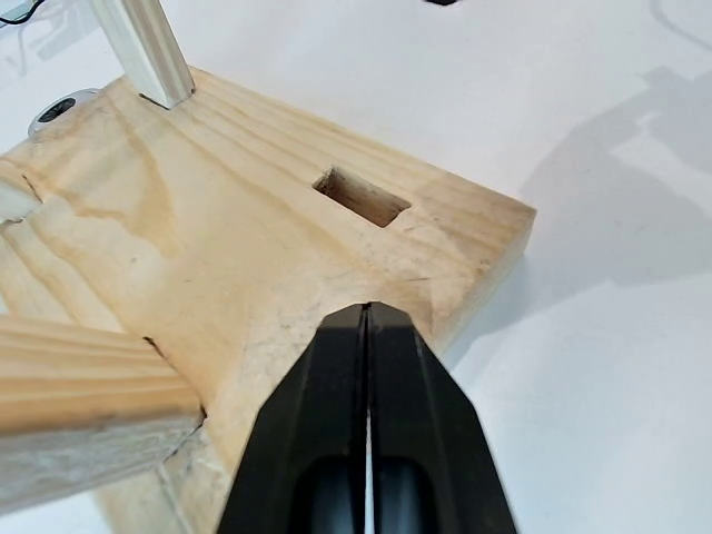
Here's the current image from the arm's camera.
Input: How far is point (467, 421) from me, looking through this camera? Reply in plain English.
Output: From the lens, point (467, 421) is about 2.4 in away.
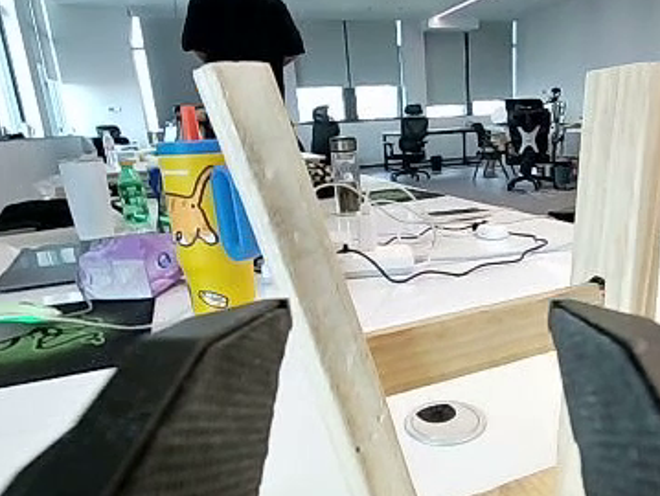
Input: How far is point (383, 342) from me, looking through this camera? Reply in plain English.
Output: From the lens, point (383, 342) is about 7.7 in away.
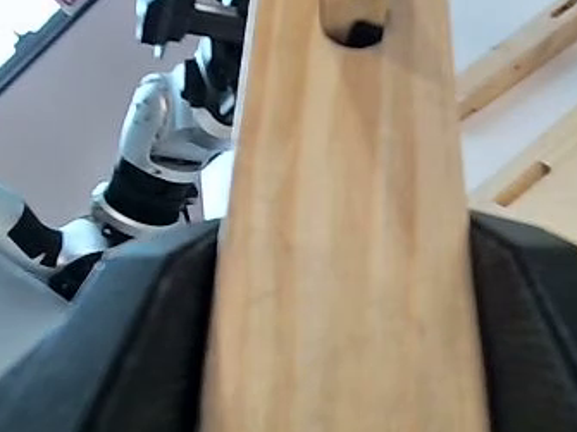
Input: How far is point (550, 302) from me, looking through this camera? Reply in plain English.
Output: From the lens, point (550, 302) is about 2.4 in away.
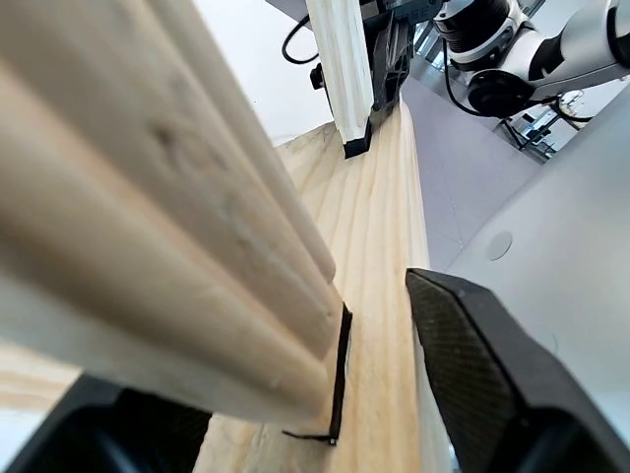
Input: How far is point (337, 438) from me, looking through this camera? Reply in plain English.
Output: From the lens, point (337, 438) is about 3.1 in away.
